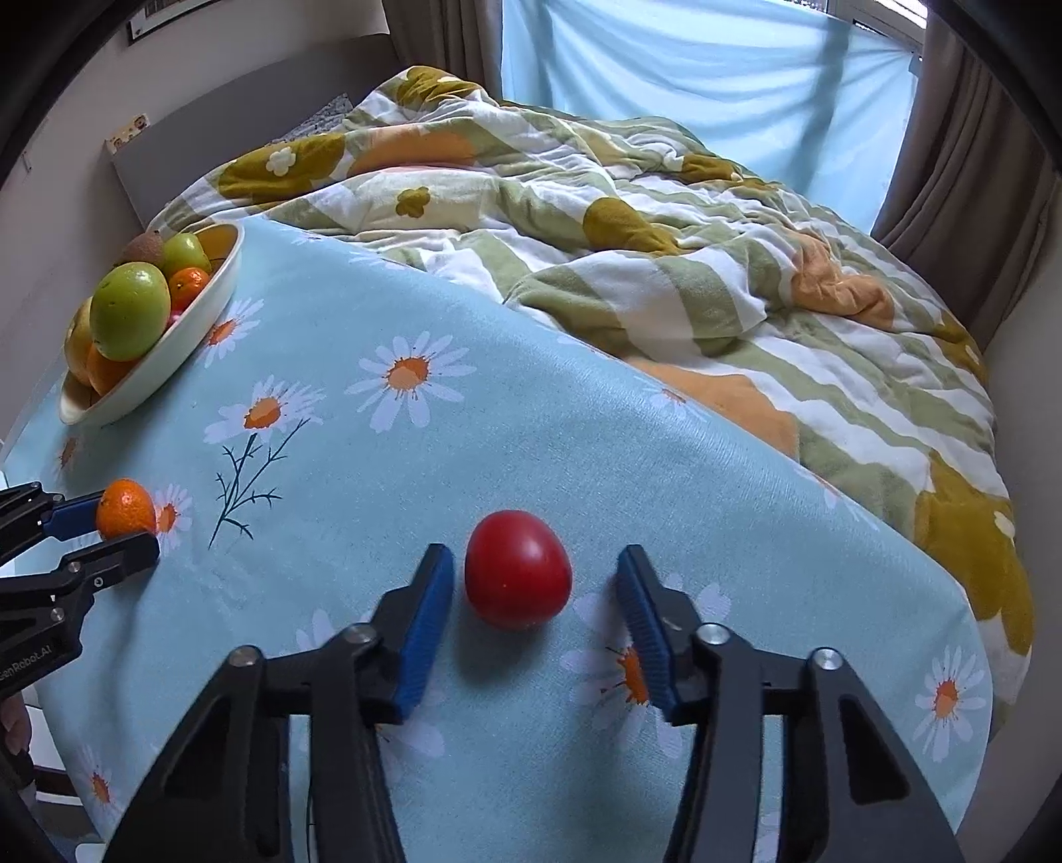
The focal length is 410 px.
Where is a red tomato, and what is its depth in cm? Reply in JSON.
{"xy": [518, 567], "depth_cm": 10.2}
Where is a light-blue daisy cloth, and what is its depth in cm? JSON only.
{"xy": [464, 432], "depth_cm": 15.2}
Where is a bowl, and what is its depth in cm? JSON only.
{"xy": [220, 285], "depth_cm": 17.7}
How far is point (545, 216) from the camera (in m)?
0.523
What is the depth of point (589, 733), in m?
0.099
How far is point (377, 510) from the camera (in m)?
0.137
